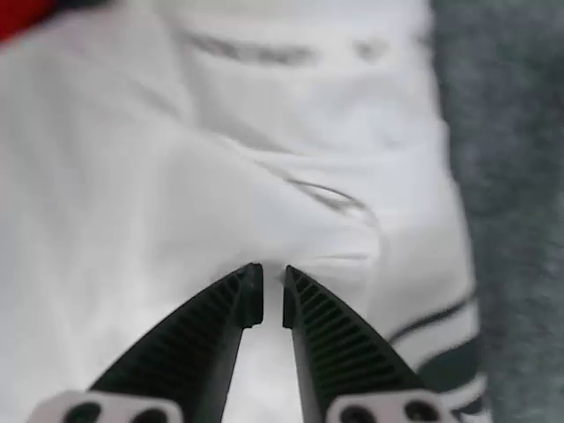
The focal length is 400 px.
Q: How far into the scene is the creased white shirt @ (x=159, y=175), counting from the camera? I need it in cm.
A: 13.5
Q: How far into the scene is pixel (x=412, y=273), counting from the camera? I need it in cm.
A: 15.2
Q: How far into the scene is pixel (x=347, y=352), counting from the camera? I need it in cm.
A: 9.2
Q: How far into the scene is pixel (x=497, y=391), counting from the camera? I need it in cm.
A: 17.3
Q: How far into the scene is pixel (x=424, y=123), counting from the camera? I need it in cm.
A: 13.1
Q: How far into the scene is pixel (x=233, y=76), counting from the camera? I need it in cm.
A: 12.5
